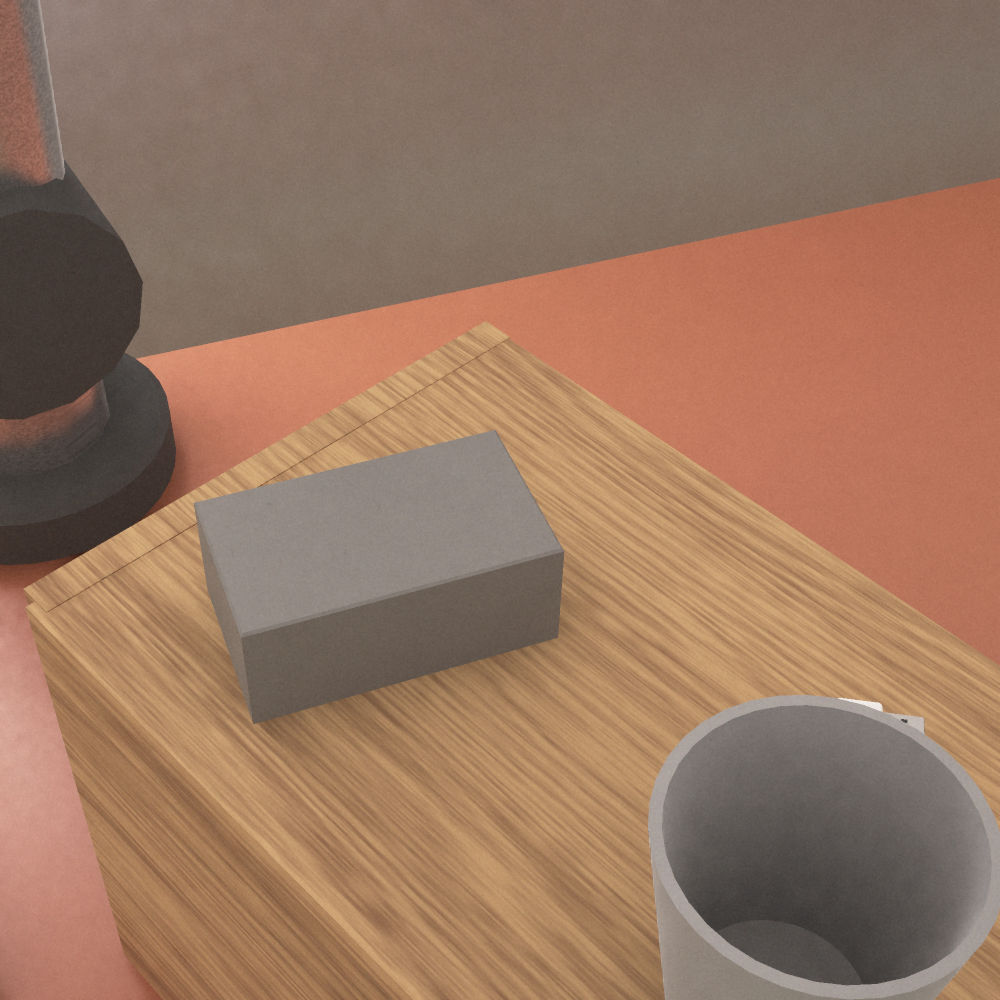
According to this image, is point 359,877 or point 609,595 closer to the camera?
point 359,877

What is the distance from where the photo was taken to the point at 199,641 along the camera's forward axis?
473 millimetres

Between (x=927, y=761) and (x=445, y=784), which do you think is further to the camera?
(x=445, y=784)

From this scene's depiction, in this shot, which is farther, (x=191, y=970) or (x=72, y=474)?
(x=72, y=474)

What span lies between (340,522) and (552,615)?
0.225 ft

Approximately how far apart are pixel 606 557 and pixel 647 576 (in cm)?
1.5

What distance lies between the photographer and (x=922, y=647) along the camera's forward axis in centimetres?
47.7

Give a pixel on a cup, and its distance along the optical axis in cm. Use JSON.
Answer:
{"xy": [818, 857], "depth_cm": 38.9}

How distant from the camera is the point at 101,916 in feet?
2.096

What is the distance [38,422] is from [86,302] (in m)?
0.080

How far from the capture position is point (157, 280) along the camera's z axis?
1.016m

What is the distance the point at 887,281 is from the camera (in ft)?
3.139

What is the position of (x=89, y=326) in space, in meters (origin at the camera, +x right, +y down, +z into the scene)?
(-0.185, -0.078, 0.710)

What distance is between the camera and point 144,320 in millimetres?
1034

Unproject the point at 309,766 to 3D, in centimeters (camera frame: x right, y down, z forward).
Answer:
(-5.3, 7.5, 44.1)

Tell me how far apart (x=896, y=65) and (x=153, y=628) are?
82.4 centimetres

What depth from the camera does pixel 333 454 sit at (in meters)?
0.532

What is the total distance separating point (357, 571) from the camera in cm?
44.1
